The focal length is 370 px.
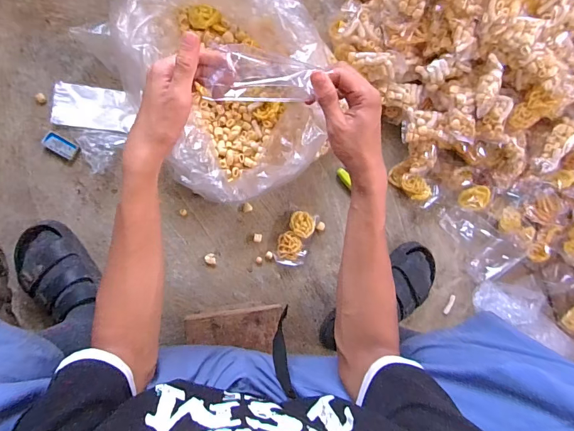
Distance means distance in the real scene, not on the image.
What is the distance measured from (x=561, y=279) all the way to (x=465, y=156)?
1.153 feet

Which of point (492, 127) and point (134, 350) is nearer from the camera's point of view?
point (134, 350)

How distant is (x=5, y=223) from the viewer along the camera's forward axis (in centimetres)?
64.7

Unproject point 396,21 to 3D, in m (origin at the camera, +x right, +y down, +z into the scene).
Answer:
(0.194, -0.342, 0.661)

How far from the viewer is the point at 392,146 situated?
2.482 ft

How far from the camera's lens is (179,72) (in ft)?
1.175

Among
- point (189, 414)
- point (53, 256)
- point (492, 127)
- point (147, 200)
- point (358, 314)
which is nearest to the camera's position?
point (189, 414)

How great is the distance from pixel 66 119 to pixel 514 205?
0.871m

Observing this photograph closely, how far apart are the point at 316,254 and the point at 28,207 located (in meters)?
0.525

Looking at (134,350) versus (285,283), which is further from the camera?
(285,283)

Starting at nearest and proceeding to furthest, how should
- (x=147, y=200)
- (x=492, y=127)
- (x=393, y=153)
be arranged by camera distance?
(x=147, y=200)
(x=492, y=127)
(x=393, y=153)

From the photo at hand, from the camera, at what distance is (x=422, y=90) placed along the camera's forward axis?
0.715 m

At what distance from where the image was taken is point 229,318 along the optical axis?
64.2 cm

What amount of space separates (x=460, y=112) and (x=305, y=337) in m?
0.513

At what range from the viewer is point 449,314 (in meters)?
0.786

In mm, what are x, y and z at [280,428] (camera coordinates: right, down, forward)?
(-6, 201, 352)

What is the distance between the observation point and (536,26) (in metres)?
0.620

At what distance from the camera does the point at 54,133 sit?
649 millimetres

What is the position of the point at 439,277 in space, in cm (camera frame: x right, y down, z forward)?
(32.4, 13.1, 79.3)

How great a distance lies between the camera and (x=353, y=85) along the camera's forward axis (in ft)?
1.299

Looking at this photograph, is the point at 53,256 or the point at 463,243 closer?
the point at 53,256

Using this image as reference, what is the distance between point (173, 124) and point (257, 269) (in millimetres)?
402

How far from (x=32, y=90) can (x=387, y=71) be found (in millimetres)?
624
